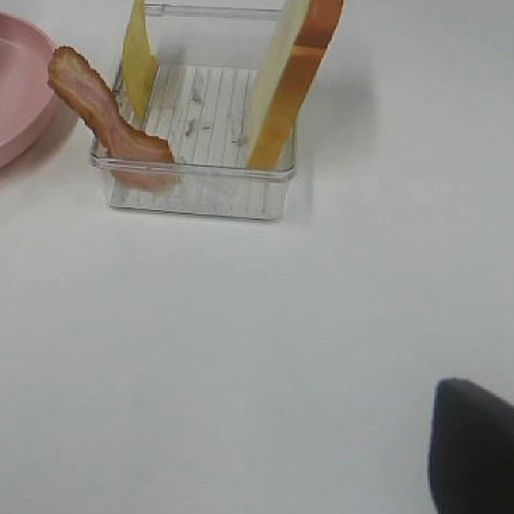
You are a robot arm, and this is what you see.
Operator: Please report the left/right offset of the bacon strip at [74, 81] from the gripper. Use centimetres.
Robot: 5.6 centimetres left
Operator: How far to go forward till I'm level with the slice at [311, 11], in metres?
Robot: Around 0.324 metres
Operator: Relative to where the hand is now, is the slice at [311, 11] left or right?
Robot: Right
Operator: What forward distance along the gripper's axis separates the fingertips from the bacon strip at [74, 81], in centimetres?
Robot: Around 34.8 centimetres
